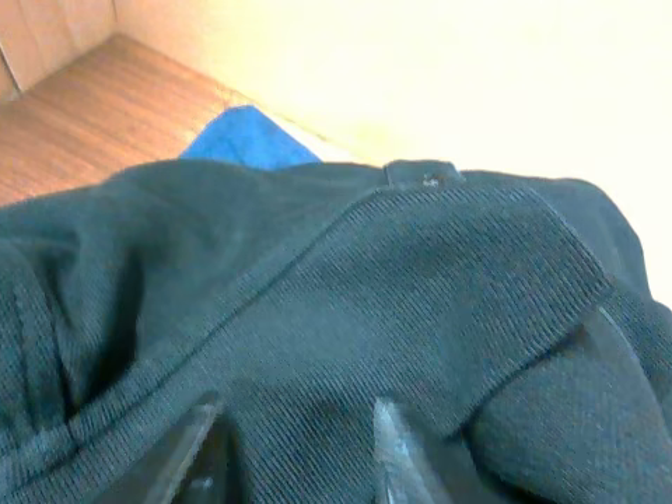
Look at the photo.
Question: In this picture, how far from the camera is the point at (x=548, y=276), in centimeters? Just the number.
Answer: 9.8

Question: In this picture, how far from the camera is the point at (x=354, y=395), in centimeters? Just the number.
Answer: 10.0

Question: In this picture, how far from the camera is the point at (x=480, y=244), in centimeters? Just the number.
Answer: 10.3

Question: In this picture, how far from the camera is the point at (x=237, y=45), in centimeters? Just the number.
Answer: 36.3

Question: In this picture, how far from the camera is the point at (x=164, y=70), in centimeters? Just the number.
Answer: 39.9

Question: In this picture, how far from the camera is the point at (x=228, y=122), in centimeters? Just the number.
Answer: 21.8

